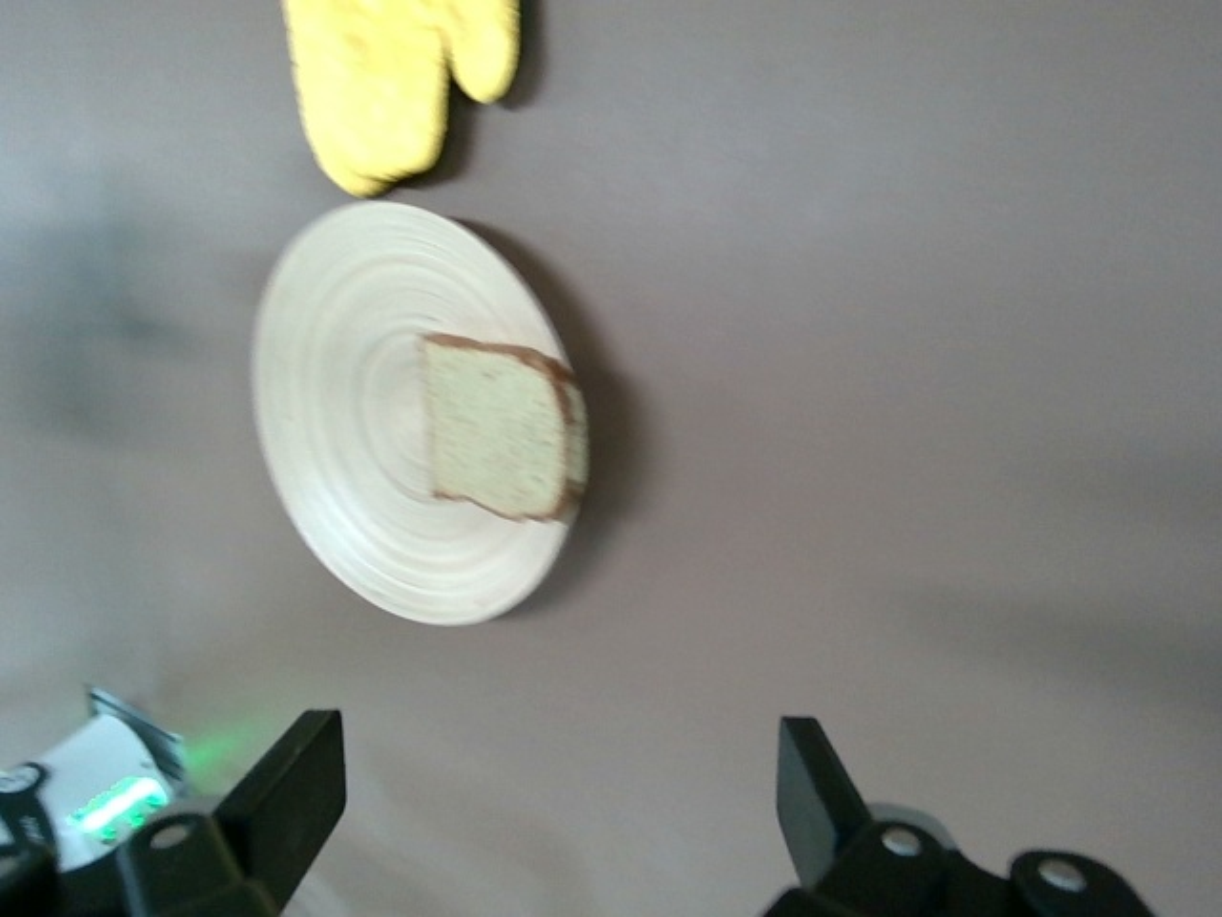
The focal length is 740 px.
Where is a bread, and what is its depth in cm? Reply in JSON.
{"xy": [506, 409], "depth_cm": 45.3}
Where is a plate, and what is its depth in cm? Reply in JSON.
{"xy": [379, 276], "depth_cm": 51.3}
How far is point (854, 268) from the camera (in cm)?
39.0
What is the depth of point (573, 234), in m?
0.465
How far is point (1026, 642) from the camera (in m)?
0.393
